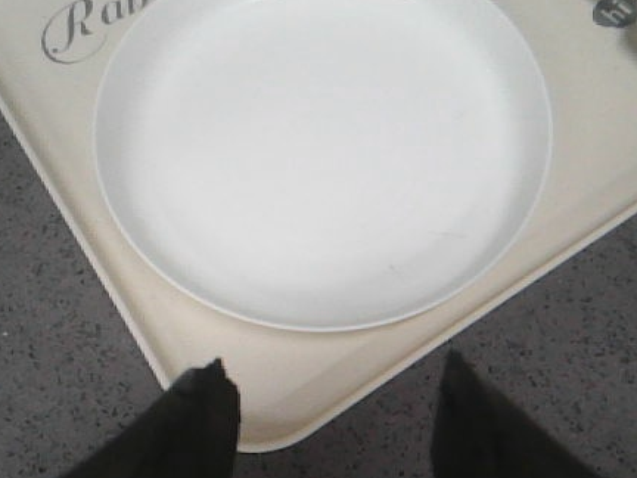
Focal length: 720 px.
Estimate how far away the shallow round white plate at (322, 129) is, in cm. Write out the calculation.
Actual size ~ 18.5 cm
Edge pixels: (95, 134), (550, 134)
Size in pixels = 550 - 95 = 455 px
Distance = focal length * actual size / size in pixels = 720 * 18.5 / 455 = 29.3 cm
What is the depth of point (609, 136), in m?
0.31
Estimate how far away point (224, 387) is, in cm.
12.1
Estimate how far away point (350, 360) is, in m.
0.27
